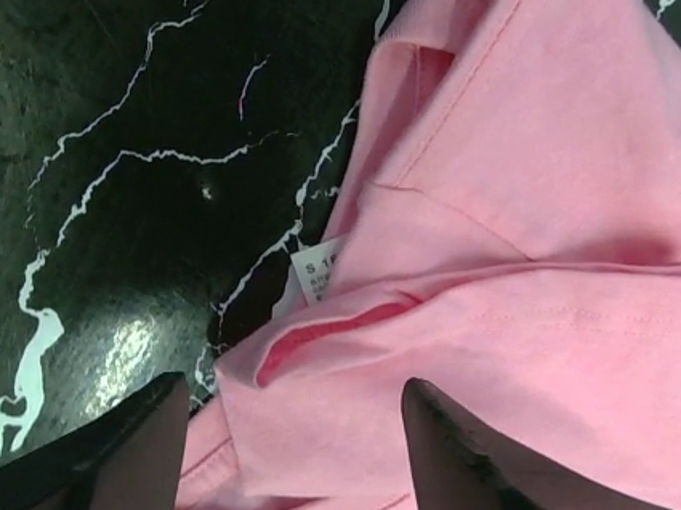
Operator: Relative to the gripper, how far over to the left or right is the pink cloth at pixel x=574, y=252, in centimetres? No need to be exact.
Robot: 9 centimetres right
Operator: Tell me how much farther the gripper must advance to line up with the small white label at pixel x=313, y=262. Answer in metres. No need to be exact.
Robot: 0.05 metres
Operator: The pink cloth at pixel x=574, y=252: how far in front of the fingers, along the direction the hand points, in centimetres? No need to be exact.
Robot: 6 centimetres
